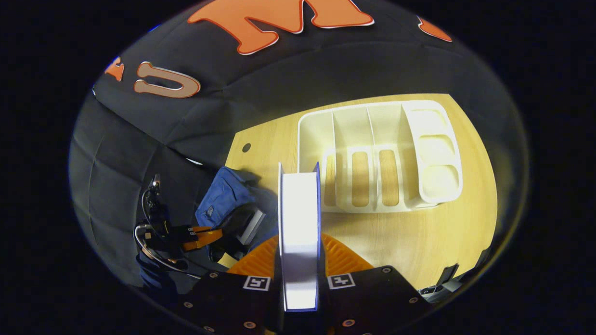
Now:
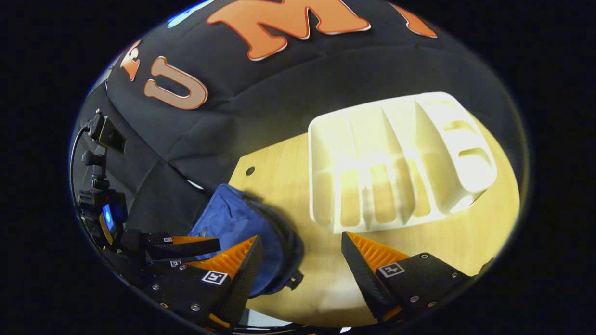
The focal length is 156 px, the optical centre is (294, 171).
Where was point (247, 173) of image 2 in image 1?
[243, 150]
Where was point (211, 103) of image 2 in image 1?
[205, 91]
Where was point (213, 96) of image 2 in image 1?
[206, 86]
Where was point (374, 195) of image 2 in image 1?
[353, 181]
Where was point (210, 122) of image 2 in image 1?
[205, 106]
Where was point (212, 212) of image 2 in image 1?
[216, 192]
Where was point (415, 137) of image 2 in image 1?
[398, 135]
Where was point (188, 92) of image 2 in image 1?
[180, 85]
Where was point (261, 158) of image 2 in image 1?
[256, 135]
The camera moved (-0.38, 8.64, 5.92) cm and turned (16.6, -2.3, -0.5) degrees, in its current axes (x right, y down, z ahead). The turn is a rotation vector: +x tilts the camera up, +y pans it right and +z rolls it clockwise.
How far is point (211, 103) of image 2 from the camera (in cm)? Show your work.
Same point in image 1: (205, 91)
Lens distortion: too large to triangulate
Depth: about 45.0 cm
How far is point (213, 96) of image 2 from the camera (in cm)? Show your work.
Same point in image 1: (206, 86)
Lens distortion: too large to triangulate
Depth: about 42.0 cm
